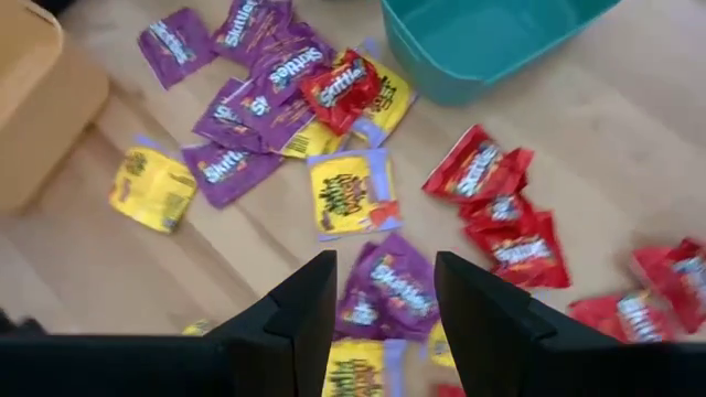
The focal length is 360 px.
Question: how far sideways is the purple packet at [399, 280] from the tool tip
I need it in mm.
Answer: Right: 30mm.

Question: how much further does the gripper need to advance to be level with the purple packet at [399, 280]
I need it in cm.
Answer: 16.8cm.

